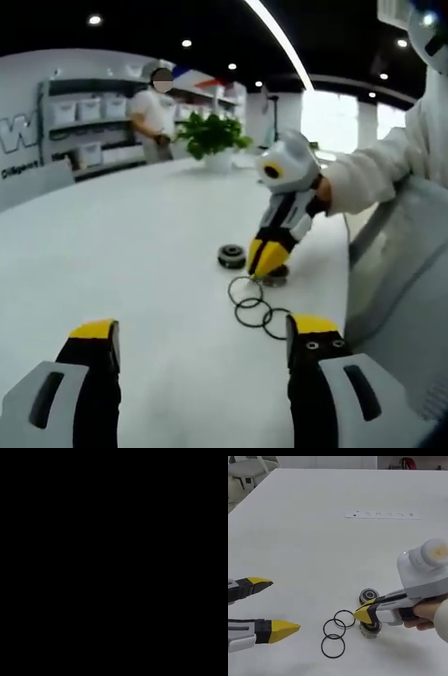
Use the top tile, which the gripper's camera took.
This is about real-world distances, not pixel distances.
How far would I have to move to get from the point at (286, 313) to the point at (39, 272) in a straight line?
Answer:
around 15.0 inches
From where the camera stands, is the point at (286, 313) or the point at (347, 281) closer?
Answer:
the point at (286, 313)
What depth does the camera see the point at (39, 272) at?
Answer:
around 8.6 inches
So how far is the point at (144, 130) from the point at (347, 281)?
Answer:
around 66.5 inches
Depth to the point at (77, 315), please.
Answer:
around 6.7 inches
